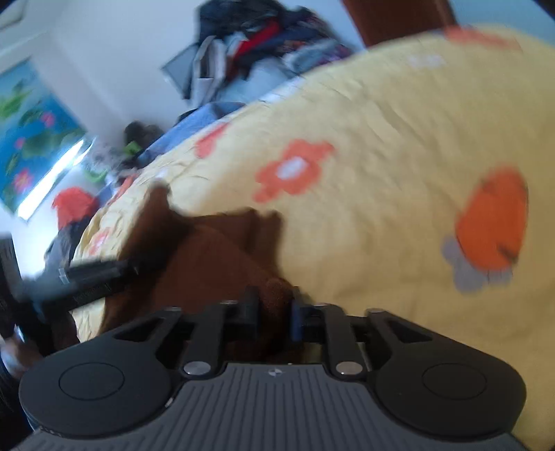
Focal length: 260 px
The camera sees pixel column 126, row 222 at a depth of 53 centimetres.
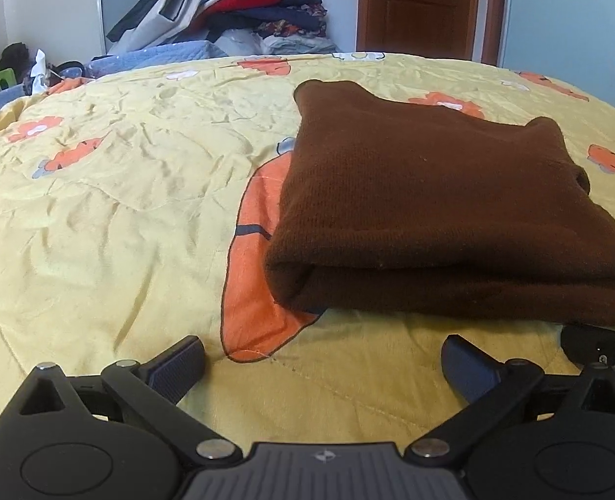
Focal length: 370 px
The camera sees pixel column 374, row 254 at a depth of 15 centimetres.
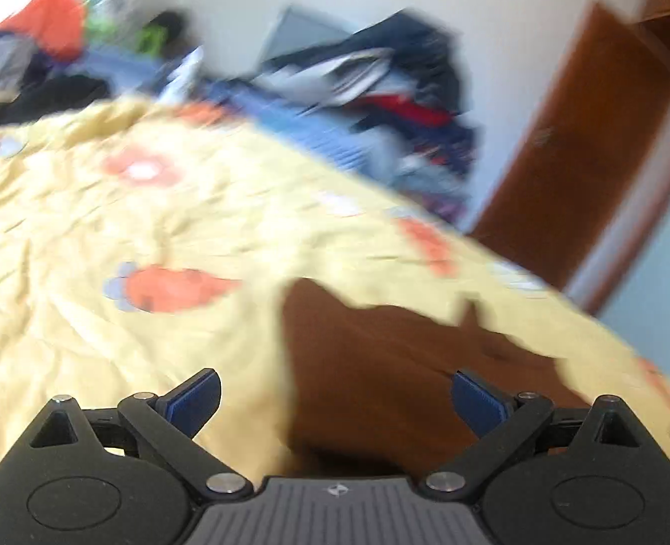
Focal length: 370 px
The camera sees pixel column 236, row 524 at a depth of 5 centimetres.
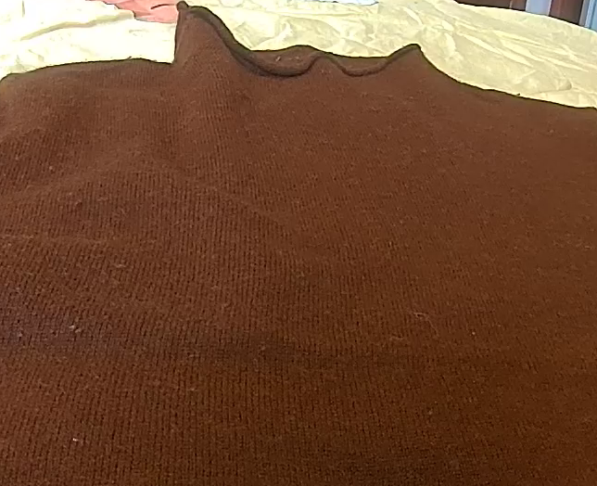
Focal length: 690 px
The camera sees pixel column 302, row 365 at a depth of 18 centimetres.
